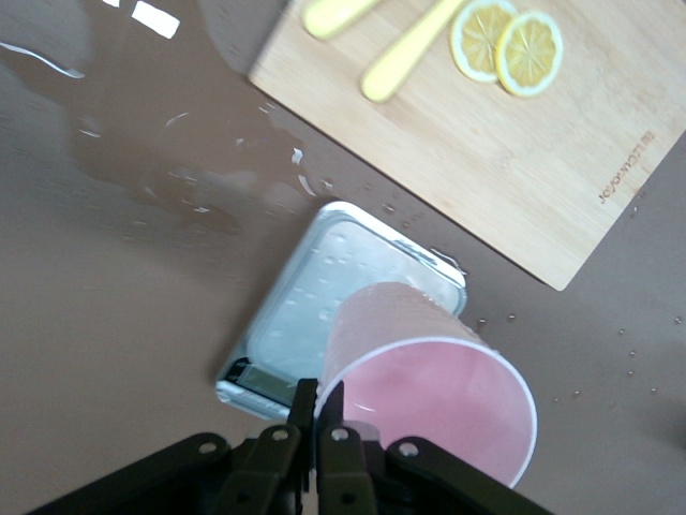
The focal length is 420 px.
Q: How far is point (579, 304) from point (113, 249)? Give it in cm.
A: ~43.5 cm
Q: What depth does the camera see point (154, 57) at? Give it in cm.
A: Maybe 29.4 cm.
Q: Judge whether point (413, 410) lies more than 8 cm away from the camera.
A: yes
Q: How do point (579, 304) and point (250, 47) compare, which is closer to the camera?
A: Pretty sure it's point (250, 47).
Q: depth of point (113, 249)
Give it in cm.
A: 32.8 cm or so.
